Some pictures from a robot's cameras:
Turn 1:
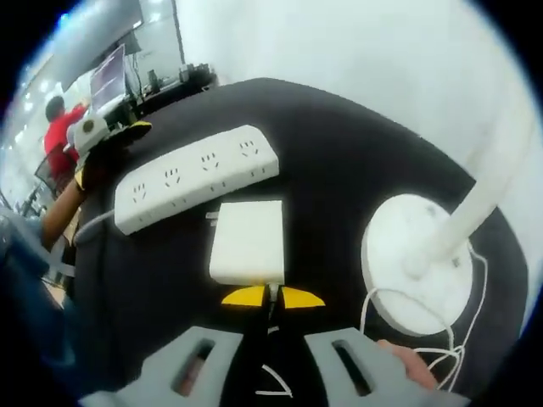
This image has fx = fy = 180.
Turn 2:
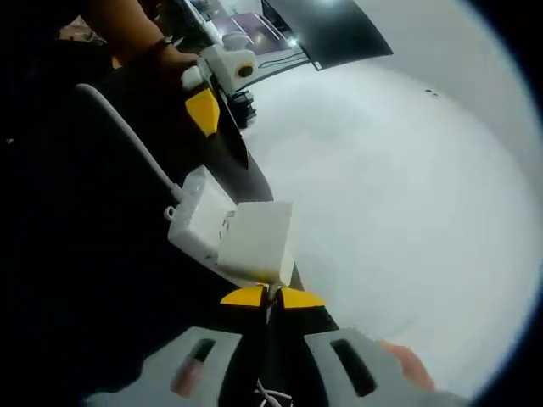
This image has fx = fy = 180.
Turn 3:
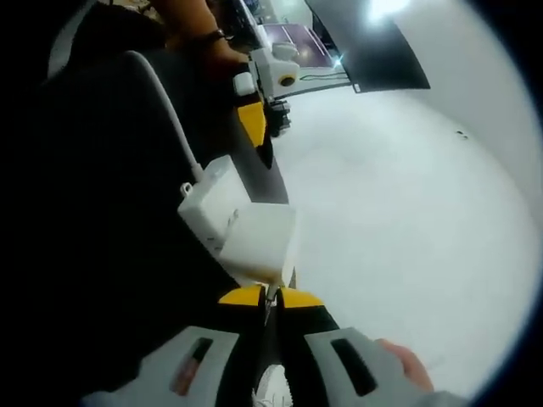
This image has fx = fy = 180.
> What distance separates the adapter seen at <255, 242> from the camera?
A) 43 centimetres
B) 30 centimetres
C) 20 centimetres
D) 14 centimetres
D
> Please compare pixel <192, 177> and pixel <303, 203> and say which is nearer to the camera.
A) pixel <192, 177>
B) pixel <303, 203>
A
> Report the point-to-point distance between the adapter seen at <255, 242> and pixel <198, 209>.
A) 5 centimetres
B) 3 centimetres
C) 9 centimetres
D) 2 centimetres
A
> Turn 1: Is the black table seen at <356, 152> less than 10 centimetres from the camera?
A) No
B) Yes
A
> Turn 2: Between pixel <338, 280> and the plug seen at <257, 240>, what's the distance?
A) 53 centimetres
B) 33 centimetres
A
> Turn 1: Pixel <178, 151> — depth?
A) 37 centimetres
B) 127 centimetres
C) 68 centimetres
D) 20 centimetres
D
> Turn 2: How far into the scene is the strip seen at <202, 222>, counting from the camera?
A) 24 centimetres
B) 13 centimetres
B
